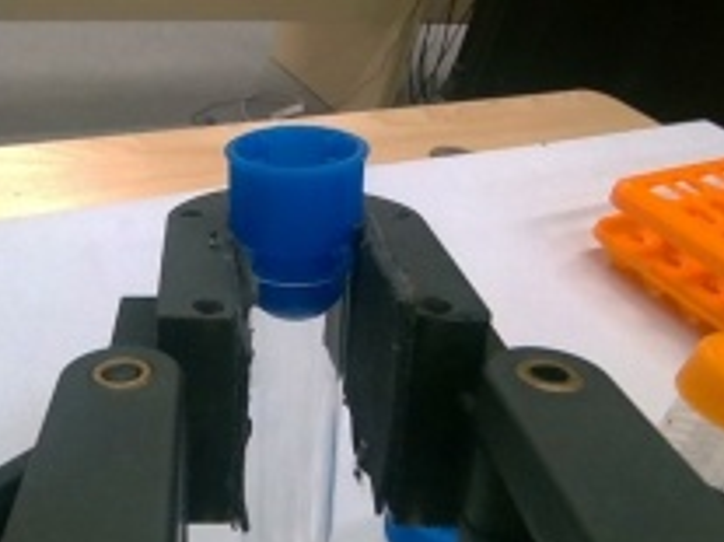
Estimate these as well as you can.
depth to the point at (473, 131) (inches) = 24.0
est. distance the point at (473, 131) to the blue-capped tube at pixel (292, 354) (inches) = 20.6
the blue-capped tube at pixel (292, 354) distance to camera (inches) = 4.2
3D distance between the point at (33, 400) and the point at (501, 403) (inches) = 9.0
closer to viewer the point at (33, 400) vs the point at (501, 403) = point at (501, 403)
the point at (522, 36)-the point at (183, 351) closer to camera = point at (183, 351)
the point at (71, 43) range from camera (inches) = 84.1
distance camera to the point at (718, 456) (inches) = 6.5
